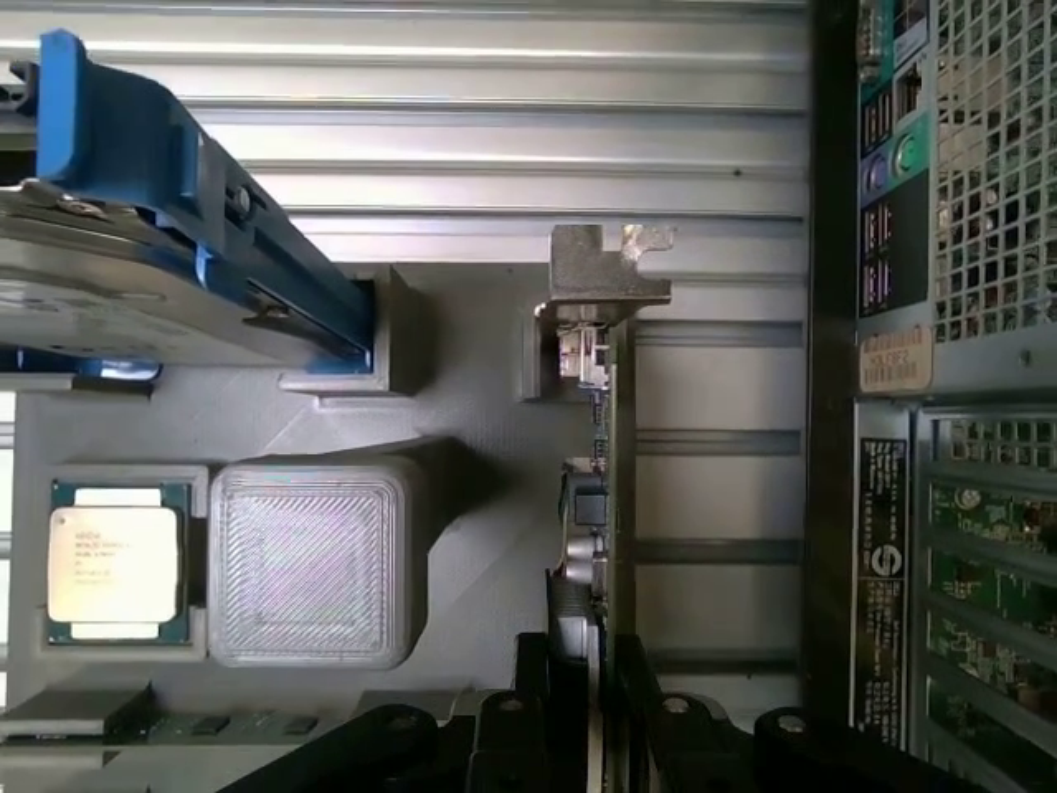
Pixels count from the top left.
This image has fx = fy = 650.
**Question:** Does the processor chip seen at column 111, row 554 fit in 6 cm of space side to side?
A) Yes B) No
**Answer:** A

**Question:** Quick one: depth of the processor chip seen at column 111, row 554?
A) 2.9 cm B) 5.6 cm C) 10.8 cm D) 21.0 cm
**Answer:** D

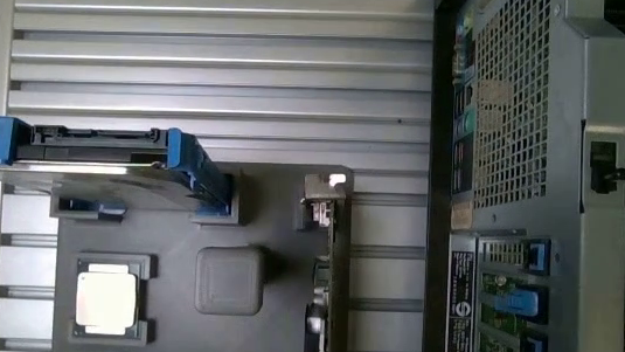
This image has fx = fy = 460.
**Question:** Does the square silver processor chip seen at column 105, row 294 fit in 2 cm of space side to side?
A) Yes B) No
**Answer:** B

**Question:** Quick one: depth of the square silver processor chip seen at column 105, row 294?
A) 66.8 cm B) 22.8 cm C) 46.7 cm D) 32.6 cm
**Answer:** D

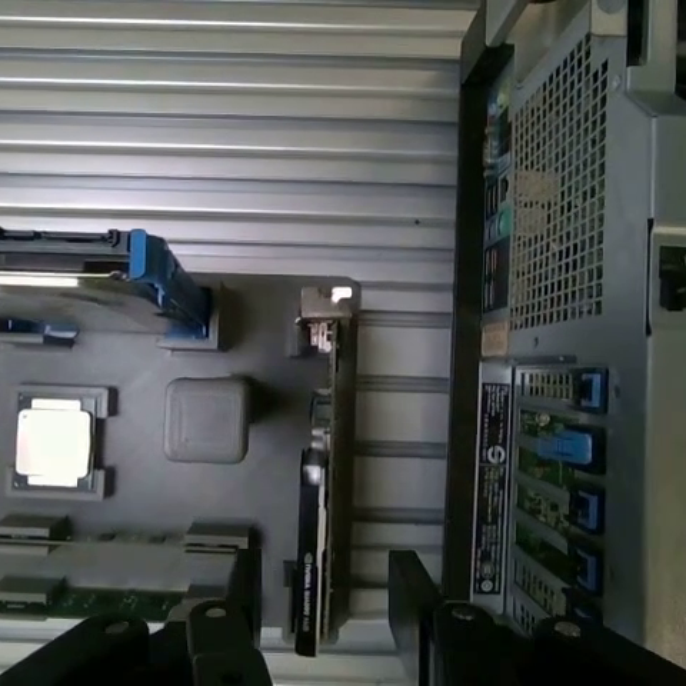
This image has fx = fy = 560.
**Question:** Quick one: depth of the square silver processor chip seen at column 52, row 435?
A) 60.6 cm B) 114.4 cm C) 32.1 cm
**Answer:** C

